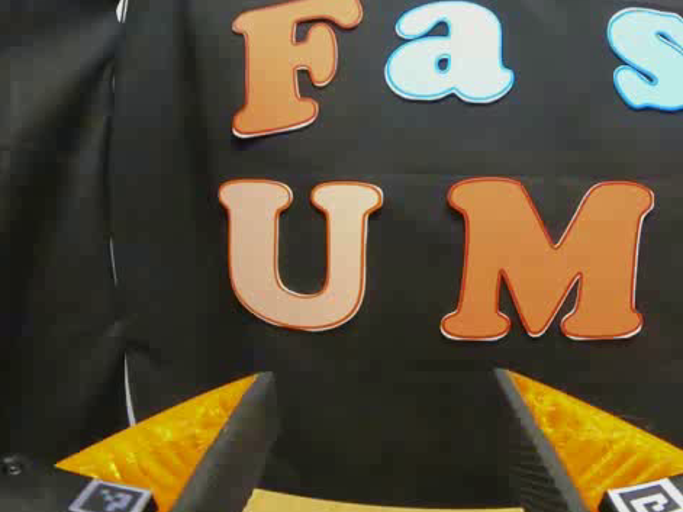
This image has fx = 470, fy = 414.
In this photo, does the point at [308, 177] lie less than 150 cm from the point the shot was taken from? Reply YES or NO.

YES.

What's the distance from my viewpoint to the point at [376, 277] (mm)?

826 mm.

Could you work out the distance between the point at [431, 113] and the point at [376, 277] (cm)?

34.8 cm.

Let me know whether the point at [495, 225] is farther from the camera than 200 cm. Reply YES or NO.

NO.

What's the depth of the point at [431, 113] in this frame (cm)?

77.9 cm.

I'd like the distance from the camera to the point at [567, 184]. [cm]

71.9 cm.

